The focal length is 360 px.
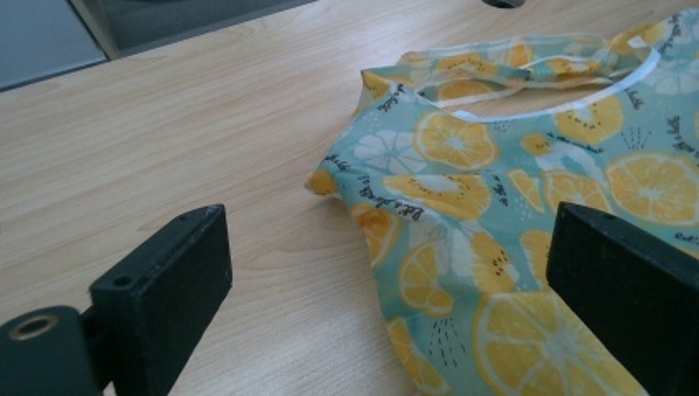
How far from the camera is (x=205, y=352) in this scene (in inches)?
7.24

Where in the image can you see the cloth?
(497,216)

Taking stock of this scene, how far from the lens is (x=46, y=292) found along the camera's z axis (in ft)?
0.66

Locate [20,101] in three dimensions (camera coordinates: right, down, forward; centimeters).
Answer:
(-26.8, -7.9, 28.9)

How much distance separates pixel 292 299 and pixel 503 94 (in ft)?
0.75

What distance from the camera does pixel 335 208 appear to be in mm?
230

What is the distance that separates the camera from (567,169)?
21.0cm

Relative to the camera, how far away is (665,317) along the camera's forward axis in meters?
0.06

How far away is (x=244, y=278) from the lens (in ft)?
0.68

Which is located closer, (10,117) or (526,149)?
(526,149)

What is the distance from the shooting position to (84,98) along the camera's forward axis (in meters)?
0.29

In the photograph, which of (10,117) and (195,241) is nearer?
(195,241)

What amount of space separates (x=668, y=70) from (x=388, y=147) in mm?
195

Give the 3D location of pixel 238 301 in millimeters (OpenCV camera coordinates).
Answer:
(-62, 57, 198)

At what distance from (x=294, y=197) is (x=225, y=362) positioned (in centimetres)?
10.4

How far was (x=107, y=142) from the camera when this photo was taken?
10.38 inches
